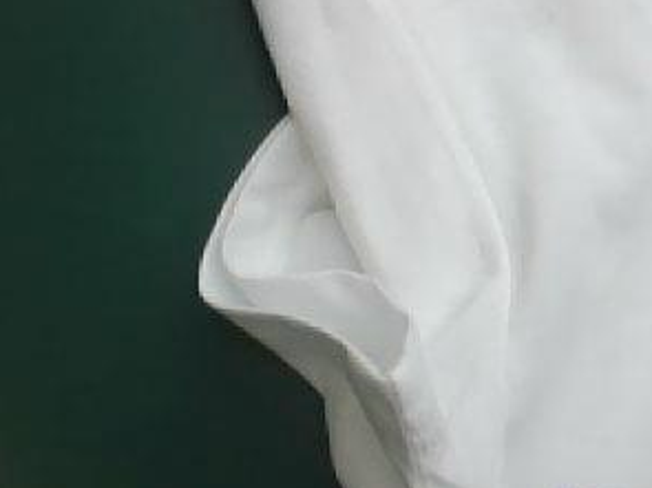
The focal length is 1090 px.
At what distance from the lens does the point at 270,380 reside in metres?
0.289

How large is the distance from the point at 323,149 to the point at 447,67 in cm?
4.1

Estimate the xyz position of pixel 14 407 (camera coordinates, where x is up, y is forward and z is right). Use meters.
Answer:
(-0.043, 0.289, -0.081)

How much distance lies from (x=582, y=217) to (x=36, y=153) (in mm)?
148

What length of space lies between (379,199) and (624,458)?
9.4cm

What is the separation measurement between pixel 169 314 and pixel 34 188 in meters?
0.050

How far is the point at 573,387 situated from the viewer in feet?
0.937

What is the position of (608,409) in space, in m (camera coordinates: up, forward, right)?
(-0.044, 0.284, 0.075)

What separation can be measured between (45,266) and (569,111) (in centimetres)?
14.7

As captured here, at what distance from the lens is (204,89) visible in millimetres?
303

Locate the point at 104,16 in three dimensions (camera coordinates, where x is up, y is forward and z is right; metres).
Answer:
(0.062, 0.307, -0.060)

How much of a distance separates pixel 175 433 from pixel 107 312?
0.122ft

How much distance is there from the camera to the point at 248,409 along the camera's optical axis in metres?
0.287

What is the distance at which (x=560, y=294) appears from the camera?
29.0cm

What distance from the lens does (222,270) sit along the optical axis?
288 mm

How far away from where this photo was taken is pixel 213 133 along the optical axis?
301mm

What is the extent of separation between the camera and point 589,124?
298 millimetres

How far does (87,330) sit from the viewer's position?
292 millimetres
